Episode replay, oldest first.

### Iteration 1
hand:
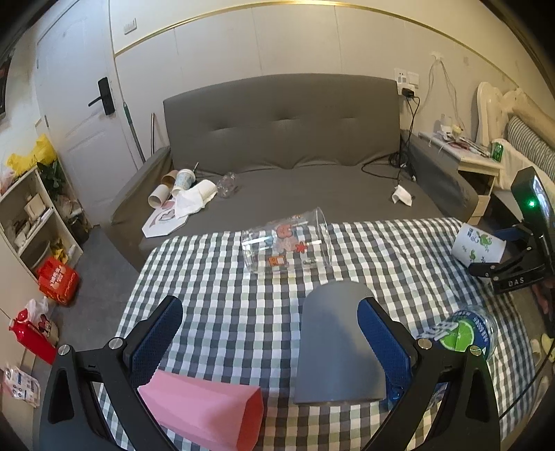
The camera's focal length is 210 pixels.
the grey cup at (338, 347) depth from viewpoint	12.6 cm.
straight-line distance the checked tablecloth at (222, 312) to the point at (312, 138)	87.6 cm.
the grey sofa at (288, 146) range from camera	90.6 cm.

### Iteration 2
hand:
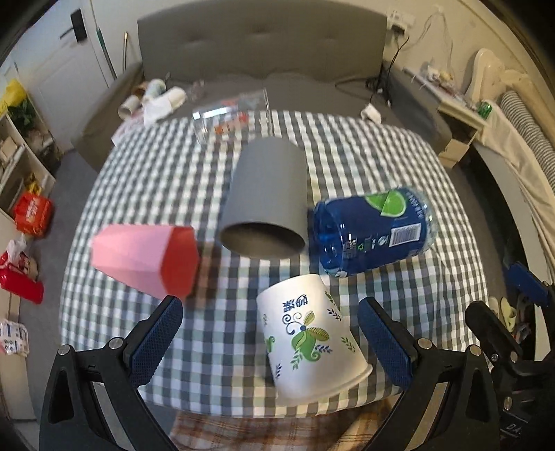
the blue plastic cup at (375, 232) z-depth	14.4 cm.
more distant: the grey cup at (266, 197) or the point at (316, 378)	The grey cup at (266, 197).
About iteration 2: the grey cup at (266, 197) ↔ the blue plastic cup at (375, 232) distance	8.3 cm.
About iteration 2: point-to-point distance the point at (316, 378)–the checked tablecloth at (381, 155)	29.2 cm.
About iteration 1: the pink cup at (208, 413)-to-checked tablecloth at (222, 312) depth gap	12.6 cm.
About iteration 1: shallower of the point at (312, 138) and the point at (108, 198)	The point at (312, 138).
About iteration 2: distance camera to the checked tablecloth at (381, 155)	26.5 cm.
